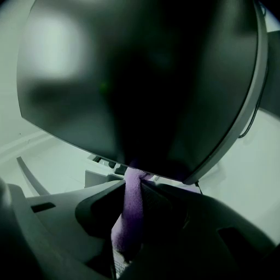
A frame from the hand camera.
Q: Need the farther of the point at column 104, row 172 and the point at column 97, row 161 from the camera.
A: The point at column 97, row 161 is further.
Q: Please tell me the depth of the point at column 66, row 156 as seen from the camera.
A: I'd say 145 cm.
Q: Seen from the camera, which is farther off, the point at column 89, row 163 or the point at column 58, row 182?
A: The point at column 89, row 163.
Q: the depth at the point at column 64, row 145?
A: Roughly 169 cm from the viewpoint.
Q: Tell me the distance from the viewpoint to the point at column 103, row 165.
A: Around 173 cm.
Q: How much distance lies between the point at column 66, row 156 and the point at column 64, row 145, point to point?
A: Approximately 49 cm.
